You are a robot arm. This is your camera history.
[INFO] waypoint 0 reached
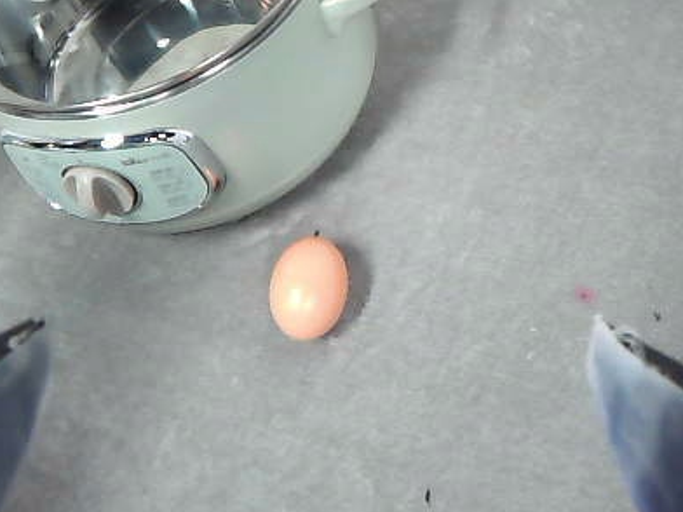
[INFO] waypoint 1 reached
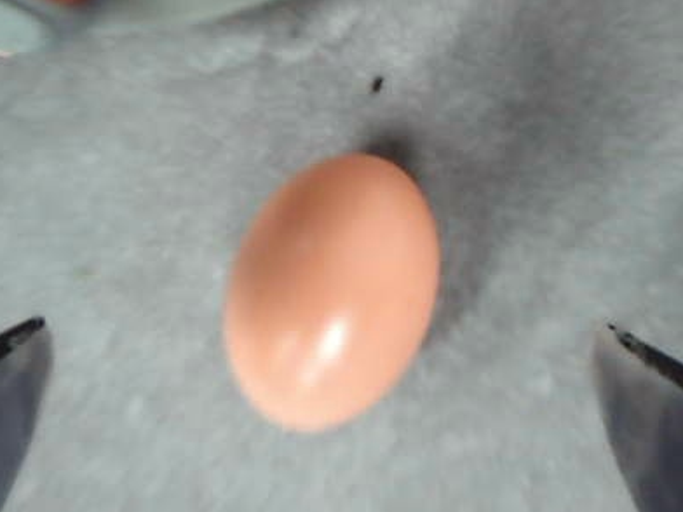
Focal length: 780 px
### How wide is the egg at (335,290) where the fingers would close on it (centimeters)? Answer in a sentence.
The true width of the egg at (335,290) is 4.2 cm.

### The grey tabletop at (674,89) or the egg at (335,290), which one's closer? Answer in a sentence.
Comparing the egg at (335,290) and the grey tabletop at (674,89), the smaller distance from the camera belongs to the egg.

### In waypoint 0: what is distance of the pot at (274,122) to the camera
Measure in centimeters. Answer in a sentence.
The estimated depth of the pot at (274,122) from the camera is 41.5 cm.

